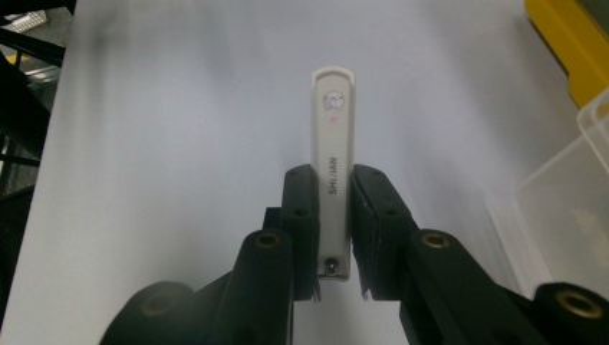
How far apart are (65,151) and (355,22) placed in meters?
0.23

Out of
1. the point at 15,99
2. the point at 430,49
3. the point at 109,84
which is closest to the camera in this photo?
the point at 430,49

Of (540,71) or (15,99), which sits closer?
(540,71)

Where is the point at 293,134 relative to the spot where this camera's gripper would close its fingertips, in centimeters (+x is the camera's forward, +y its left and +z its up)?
(9.0, 1.5, 3.1)

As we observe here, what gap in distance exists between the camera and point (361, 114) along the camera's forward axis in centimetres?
20.3

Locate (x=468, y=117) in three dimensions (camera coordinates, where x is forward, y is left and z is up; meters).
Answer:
(0.193, -0.102, 0.034)

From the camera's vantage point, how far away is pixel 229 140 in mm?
207

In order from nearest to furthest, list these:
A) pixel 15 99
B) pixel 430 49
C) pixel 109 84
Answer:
pixel 430 49, pixel 109 84, pixel 15 99

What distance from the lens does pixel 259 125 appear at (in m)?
0.21

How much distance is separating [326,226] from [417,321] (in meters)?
0.03

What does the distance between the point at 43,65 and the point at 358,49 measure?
1632 mm

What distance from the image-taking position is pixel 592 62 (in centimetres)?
17.2

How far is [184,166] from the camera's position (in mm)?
202

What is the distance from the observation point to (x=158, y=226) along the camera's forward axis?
18.7cm

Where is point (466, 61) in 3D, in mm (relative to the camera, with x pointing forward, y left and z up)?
(211, -110, 75)

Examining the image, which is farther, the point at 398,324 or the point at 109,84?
the point at 109,84

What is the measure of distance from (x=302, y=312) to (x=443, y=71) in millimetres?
176

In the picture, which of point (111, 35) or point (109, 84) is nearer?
point (109, 84)

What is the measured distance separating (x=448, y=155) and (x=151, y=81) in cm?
21.7

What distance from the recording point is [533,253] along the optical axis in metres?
0.16

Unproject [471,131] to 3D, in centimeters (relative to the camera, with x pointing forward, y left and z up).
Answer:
(18.9, -10.2, 2.5)

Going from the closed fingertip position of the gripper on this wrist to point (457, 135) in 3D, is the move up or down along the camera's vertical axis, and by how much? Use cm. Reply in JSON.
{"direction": "up", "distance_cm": 2.9}

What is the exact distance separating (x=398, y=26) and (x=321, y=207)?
0.648ft

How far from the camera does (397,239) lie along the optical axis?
0.07 meters

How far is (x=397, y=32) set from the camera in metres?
0.23

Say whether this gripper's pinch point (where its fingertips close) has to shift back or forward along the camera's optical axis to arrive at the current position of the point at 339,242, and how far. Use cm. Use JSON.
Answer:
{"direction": "back", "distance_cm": 2.5}

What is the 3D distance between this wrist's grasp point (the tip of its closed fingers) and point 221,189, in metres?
0.10
